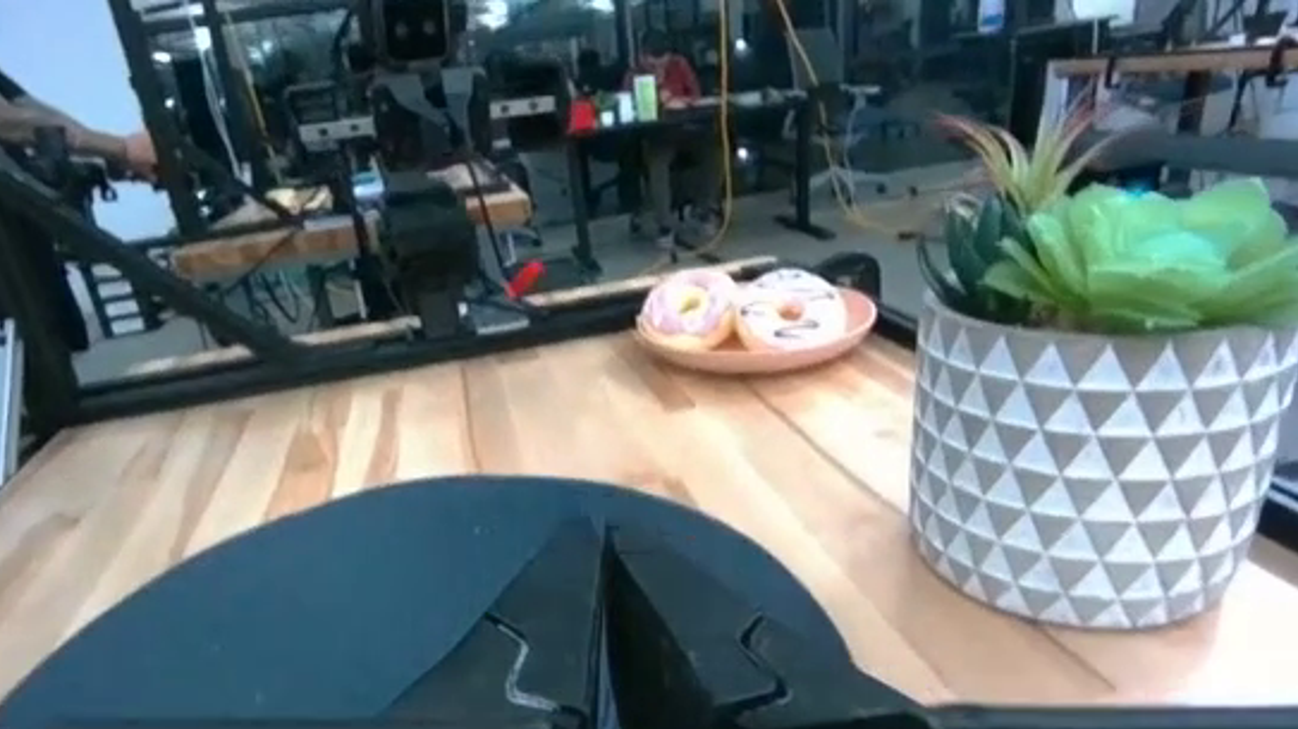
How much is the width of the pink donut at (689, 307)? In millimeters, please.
approximately 76 millimeters
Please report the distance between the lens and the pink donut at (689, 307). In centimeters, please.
approximately 65.7 centimeters
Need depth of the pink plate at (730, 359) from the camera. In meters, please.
approximately 0.593 meters
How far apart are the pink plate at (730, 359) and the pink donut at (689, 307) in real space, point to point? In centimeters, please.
approximately 8.3 centimeters
